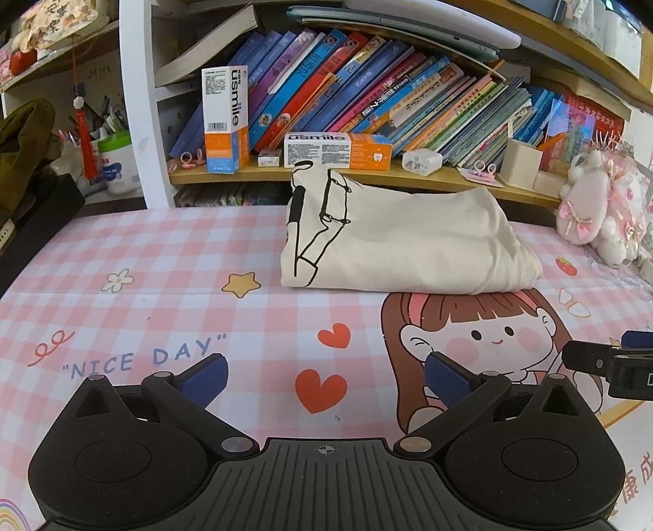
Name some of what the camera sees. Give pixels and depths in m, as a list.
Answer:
- pink mat (163, 294): 0.246 m
- cream garment (408, 249): 0.239 m

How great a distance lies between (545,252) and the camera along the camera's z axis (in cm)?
33.7

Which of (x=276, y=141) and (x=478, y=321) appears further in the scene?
(x=276, y=141)

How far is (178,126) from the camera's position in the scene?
1.333ft

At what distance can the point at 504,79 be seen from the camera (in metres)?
0.290

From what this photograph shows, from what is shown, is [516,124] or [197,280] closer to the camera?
[197,280]

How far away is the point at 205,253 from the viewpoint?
0.973 ft

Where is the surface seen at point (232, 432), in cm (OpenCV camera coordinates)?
(-2.3, 3.8, 6.4)

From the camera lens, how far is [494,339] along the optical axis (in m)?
0.223

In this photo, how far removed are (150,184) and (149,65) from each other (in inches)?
6.73

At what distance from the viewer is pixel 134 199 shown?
434 millimetres

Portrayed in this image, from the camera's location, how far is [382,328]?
0.756 feet

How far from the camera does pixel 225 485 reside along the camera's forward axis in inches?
1.69

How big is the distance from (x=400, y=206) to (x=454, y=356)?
0.177 m

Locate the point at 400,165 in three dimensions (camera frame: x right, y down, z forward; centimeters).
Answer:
(10.7, -16.6, 41.6)

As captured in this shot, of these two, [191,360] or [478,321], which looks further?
[478,321]

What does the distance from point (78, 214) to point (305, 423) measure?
1.741 ft

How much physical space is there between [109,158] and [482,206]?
0.559 meters
